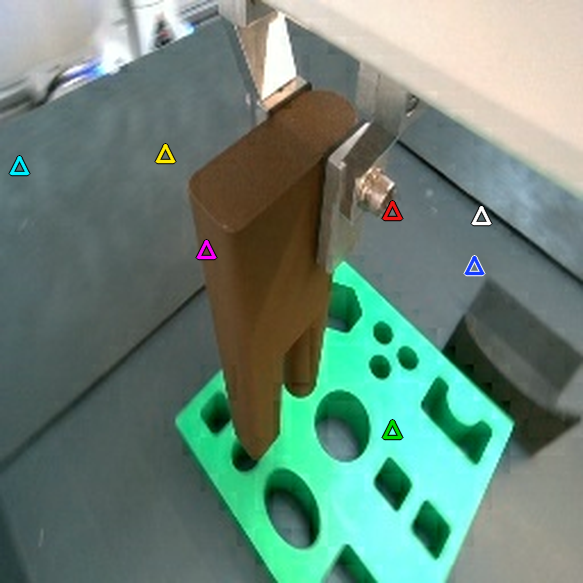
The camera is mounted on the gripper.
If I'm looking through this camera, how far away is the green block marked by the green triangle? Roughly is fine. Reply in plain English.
Roughly 34 cm from the viewpoint.
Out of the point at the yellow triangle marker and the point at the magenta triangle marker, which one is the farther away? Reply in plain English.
The point at the yellow triangle marker sits farther back.
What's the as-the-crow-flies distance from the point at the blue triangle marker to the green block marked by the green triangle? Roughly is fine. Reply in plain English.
Around 26 cm.
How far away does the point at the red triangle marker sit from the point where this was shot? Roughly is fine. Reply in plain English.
It's roughly 54 cm from the lens.
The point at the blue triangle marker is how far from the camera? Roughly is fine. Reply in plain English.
Roughly 50 cm.
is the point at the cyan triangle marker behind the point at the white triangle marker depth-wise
no
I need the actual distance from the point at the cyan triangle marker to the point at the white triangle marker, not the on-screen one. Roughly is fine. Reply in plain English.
Looks like 61 cm.
